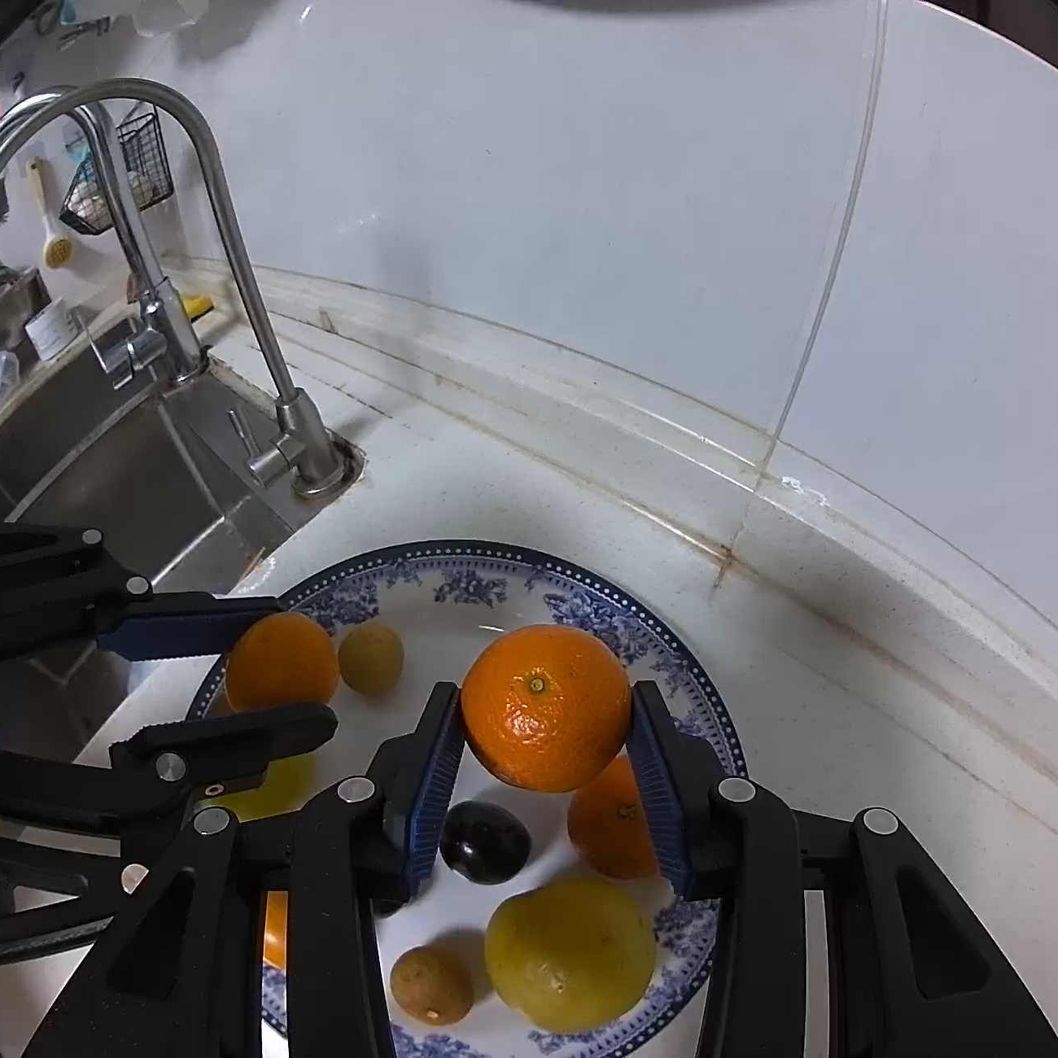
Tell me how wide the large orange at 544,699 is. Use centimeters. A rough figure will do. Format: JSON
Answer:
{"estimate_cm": 4}
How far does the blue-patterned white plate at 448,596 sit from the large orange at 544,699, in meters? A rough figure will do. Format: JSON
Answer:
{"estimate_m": 0.11}
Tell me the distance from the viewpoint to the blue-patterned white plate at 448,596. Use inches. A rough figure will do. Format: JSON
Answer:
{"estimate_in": 8}
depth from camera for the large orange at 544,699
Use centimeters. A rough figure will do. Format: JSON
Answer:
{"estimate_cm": 10}
